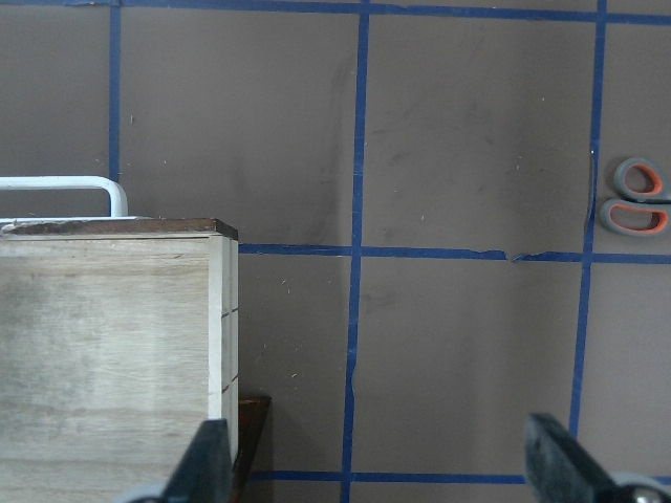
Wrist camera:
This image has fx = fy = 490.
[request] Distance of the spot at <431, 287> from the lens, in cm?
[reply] It's about 49.7 centimeters away.
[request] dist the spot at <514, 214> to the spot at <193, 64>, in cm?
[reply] I'd say 35.1 centimeters.
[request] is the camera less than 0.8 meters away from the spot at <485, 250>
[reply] Yes.
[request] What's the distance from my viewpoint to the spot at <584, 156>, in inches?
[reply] 19.3 inches.
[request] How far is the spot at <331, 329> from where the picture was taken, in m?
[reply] I'd estimate 0.499 meters.
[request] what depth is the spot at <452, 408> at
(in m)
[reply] Roughly 0.507 meters from the viewpoint.
